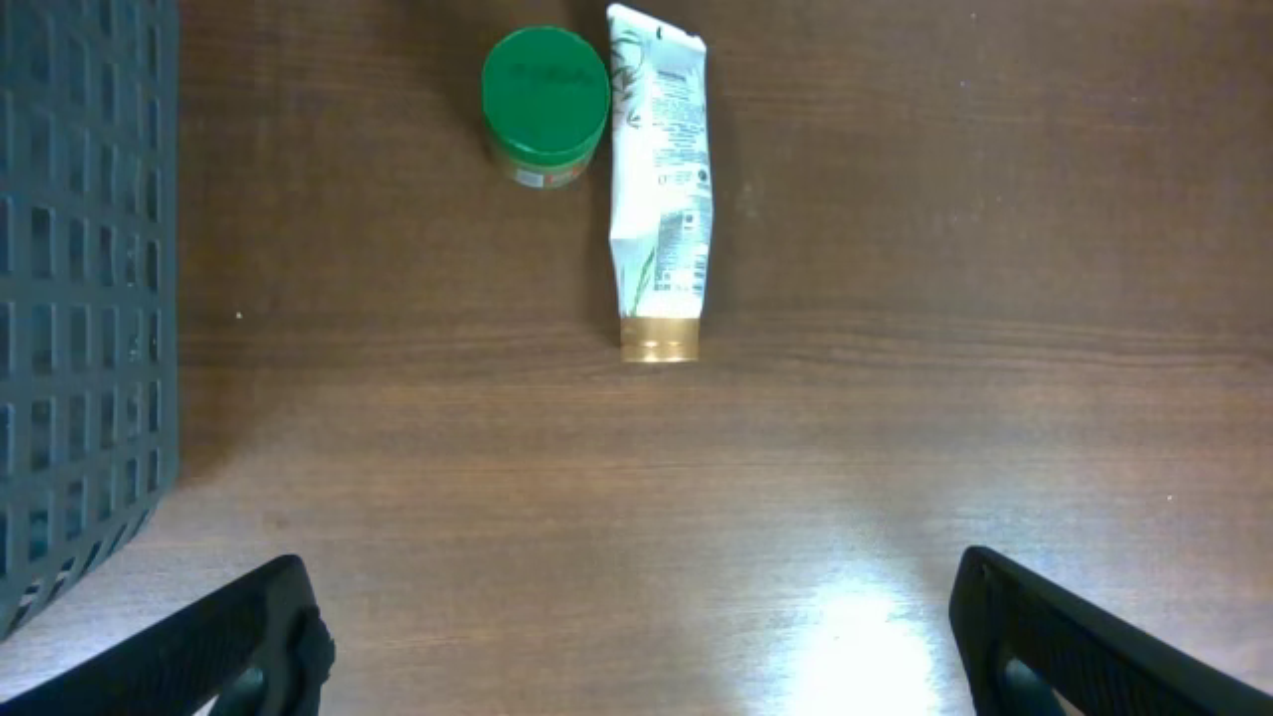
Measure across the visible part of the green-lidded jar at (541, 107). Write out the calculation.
Physical size: about 6.3 cm
Edge pixels: (484, 107), (607, 107)
Size in pixels = 607 - 484 = 123 px
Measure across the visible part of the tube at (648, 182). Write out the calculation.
Physical size: about 5.9 cm
Edge pixels: (614, 183), (711, 181)
Size in pixels = sqrt((711 - 614)^2 + (183 - 181)^2) = 97 px
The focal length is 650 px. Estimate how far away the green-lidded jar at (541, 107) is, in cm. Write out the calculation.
Distance = focal length * physical size / size in pixels = 650 * 6.3 / 123 = 33.3 cm
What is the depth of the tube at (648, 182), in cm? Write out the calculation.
Distance = focal length * physical size / size in pixels = 650 * 5.9 / 97 = 39.5 cm
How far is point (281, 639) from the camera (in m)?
0.086
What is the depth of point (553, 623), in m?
0.423
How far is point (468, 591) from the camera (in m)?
0.413
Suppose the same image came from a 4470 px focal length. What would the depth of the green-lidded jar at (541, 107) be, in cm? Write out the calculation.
Distance = focal length * physical size / size in pixels = 4470 * 6.3 / 123 = 229.0 cm
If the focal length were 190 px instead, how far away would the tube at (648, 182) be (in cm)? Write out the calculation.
Distance = focal length * physical size / size in pixels = 190 * 5.9 / 97 = 11.6 cm
